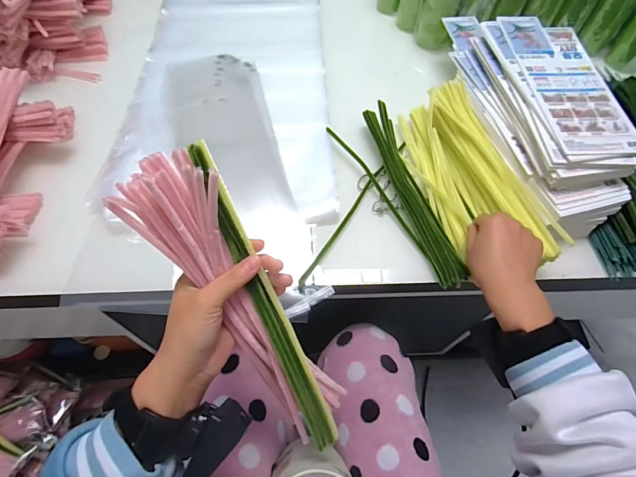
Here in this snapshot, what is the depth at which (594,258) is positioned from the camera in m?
0.502

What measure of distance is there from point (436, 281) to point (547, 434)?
0.651 ft

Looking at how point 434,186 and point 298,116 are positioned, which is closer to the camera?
point 434,186

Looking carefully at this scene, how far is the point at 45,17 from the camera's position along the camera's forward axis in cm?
62.7

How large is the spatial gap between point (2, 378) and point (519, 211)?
987 mm

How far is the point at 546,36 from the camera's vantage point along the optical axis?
566 millimetres

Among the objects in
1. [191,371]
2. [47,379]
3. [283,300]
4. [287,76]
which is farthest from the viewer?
[47,379]

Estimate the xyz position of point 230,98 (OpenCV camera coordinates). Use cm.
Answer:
(-14.4, -23.0, 61.1)

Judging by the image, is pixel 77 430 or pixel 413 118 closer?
pixel 77 430

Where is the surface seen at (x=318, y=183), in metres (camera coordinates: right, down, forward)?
(0.000, -0.078, 0.527)

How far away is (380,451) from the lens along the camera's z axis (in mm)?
444

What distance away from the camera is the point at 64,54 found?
0.687 meters

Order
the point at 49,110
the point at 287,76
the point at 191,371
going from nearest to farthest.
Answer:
the point at 191,371
the point at 49,110
the point at 287,76

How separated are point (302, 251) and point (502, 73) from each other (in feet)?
1.293

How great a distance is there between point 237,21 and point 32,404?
86.3 cm

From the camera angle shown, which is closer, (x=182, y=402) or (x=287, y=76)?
(x=182, y=402)

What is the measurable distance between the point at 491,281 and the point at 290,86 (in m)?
0.455

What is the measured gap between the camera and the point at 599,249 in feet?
1.650

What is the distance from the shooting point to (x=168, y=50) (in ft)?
2.190

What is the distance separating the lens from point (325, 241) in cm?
49.3

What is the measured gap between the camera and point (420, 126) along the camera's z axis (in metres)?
0.585

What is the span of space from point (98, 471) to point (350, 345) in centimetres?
33.4

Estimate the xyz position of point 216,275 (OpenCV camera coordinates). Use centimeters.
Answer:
(-8.1, 2.9, 29.6)
